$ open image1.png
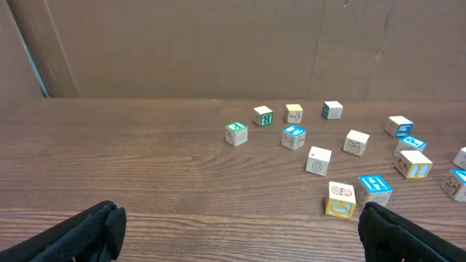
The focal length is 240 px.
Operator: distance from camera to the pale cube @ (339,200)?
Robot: The estimated depth of the pale cube @ (339,200) from the camera is 0.279 meters.
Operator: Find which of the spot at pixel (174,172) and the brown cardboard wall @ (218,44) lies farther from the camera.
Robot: Depth comparison of the spot at pixel (174,172) and the brown cardboard wall @ (218,44): the farther is the brown cardboard wall @ (218,44).
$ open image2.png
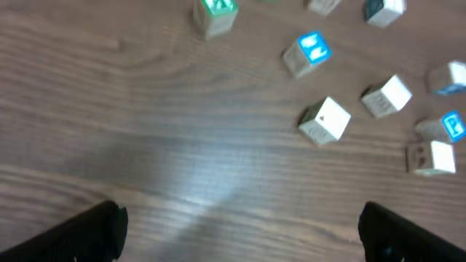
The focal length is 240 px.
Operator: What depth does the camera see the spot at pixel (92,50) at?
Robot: The spot at pixel (92,50) lies at roughly 0.201 meters from the camera.
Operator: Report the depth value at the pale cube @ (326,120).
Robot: The z-distance from the camera to the pale cube @ (326,120) is 0.217 meters.
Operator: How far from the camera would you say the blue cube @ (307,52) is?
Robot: The z-distance from the camera to the blue cube @ (307,52) is 0.231 meters.
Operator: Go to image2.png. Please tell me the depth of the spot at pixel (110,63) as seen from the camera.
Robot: Relative to the camera, the spot at pixel (110,63) sits at a depth of 0.204 meters.
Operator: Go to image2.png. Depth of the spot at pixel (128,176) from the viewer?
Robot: Seen from the camera, the spot at pixel (128,176) lies at a depth of 0.186 meters.
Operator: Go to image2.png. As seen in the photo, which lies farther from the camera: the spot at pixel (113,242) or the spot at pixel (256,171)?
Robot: Looking at the spot at pixel (113,242) and the spot at pixel (256,171), the one further back is the spot at pixel (256,171).
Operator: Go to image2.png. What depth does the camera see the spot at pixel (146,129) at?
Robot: By my estimate, the spot at pixel (146,129) is 0.198 meters from the camera.
